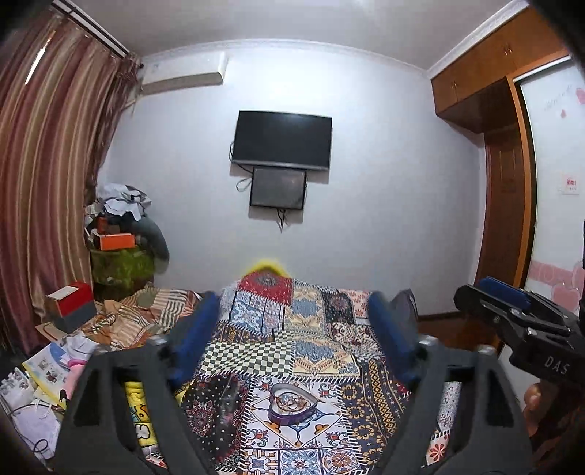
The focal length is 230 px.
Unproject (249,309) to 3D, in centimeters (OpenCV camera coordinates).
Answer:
(-17.5, 29.2, 84.7)

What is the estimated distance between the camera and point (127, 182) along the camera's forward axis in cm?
162.8

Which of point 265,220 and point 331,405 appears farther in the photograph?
point 265,220

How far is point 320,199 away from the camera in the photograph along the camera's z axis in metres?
1.720

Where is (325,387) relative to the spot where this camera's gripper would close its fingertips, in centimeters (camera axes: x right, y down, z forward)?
(7.8, 32.8, 31.2)

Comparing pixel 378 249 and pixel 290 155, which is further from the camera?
pixel 378 249

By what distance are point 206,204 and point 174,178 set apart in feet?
1.228

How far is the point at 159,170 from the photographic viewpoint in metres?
1.640

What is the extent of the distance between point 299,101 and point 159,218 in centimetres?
153.5

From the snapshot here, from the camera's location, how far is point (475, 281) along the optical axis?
1.736 m

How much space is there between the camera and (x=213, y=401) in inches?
15.11

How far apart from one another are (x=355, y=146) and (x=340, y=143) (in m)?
0.122

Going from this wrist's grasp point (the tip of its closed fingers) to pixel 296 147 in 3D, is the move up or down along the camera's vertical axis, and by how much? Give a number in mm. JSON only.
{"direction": "up", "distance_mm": 697}

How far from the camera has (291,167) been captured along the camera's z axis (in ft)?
5.325

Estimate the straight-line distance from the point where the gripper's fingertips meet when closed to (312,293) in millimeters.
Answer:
955

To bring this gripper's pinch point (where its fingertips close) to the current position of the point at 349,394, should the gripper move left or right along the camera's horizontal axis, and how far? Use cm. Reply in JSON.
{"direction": "right", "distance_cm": 13.3}

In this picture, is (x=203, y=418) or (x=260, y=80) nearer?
(x=203, y=418)

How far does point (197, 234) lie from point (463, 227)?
249.6 cm

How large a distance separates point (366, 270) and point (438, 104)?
1790mm

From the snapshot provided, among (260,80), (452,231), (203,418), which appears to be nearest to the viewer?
(203,418)

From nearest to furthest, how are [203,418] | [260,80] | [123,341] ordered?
[203,418], [123,341], [260,80]

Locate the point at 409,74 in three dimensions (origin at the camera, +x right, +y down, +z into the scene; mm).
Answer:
(1170, -1630, 1604)

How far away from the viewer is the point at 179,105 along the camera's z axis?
62.50 inches

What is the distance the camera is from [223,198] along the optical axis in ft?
5.562

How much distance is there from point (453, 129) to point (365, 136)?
1077 millimetres

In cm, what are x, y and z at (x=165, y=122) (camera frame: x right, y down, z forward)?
(-114.7, -101.4, 159.8)

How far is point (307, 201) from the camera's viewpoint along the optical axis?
1719 millimetres
